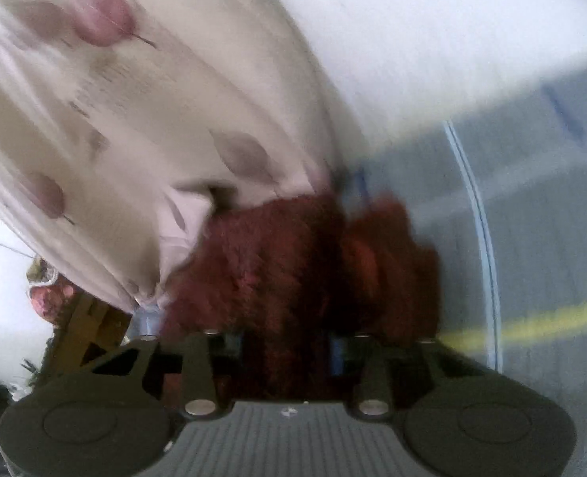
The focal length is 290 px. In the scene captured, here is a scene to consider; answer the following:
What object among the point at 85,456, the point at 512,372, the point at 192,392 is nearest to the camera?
the point at 85,456

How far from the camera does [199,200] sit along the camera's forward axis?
46.3cm

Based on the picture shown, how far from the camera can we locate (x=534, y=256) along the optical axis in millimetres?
130

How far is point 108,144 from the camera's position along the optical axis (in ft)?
1.472

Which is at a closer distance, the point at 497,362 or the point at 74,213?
the point at 497,362

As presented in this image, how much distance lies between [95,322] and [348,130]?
1313 mm

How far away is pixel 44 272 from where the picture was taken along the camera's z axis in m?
1.013

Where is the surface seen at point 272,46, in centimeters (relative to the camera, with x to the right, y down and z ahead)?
(-1.8, -17.9, 23.0)

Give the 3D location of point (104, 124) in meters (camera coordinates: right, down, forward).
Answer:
(-0.235, -0.147, 0.293)

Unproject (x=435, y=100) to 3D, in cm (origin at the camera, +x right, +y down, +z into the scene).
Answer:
(14.1, -13.8, 24.4)

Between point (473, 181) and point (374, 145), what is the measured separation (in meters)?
0.139

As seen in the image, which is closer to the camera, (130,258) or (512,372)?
(512,372)

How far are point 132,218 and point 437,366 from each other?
2.114ft

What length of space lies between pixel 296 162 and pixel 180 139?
0.149 m

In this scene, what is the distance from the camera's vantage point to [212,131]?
340 mm

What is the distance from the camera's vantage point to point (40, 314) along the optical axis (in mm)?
999

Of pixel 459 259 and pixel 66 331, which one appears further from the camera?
pixel 66 331

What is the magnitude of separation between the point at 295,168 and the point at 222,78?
0.142 m

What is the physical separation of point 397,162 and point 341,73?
4.18 inches

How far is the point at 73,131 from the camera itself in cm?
43.5

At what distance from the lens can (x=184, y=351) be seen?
77 millimetres

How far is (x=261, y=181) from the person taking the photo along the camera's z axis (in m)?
0.394

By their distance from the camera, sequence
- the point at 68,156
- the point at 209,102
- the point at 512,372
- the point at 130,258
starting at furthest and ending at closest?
the point at 130,258, the point at 68,156, the point at 209,102, the point at 512,372
